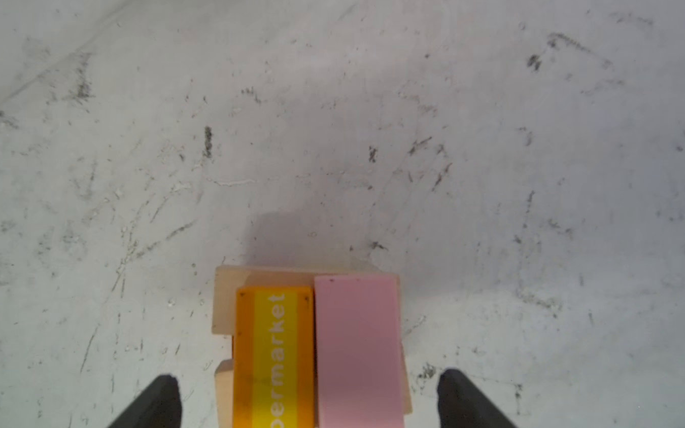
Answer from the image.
farther target (point x=645, y=348, the pink block at x=360, y=368): Point x=645, y=348.
point x=40, y=58 observed depth: 16 cm.
point x=627, y=43 vs the orange block at x=272, y=382 closest: The orange block at x=272, y=382.
point x=658, y=140 depth from viewpoint: 19 cm.
